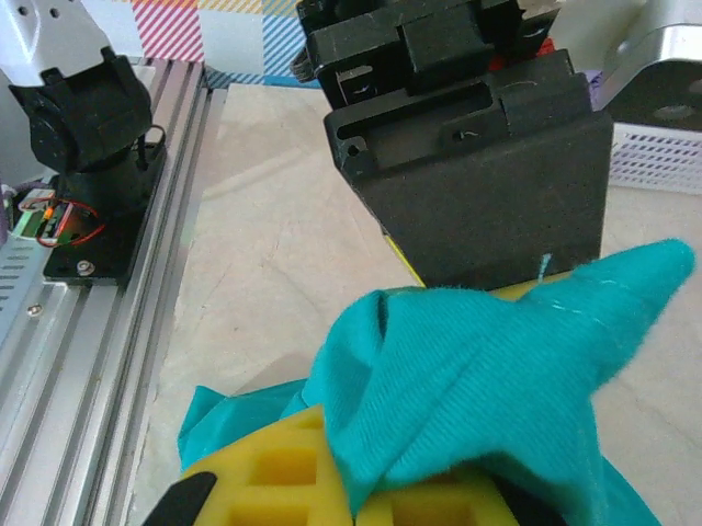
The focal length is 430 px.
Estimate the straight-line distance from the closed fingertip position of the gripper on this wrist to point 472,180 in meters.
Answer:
0.060

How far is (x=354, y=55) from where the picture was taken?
99 mm

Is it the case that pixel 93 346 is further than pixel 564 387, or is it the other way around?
pixel 93 346

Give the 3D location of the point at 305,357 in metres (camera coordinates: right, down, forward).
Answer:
(-0.033, 0.076, 0.352)

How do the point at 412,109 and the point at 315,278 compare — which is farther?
the point at 315,278

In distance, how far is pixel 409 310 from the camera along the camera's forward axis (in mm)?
66

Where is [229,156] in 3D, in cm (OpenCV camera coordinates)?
(-13.6, -12.7, 50.5)

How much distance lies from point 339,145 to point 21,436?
1.056 ft

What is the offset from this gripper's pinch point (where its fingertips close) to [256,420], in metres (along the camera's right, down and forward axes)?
(-0.061, 0.068, 0.190)

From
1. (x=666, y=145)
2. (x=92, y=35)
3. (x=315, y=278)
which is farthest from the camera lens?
(x=666, y=145)

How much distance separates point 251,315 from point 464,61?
0.309 meters

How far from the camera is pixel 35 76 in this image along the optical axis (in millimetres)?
290

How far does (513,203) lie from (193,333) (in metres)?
0.314

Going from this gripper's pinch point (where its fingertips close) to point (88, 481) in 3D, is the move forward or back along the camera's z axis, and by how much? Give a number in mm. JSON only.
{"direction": "forward", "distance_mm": 185}

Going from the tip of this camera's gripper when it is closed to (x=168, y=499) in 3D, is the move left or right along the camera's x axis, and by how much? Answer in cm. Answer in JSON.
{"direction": "left", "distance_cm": 2.5}

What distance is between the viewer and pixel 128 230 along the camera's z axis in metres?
0.404

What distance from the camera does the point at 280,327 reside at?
36.8 cm

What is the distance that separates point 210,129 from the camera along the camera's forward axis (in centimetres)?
54.5

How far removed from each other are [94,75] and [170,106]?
0.821 feet

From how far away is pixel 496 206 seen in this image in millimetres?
96

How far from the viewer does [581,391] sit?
5.6 cm

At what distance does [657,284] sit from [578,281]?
11 mm

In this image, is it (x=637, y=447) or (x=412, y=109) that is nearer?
(x=412, y=109)

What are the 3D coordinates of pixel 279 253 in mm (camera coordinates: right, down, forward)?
(-65, -11, 419)

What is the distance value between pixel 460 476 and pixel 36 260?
43.5 centimetres

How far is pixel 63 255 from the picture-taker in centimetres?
37.8

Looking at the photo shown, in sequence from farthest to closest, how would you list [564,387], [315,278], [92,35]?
1. [315,278]
2. [92,35]
3. [564,387]
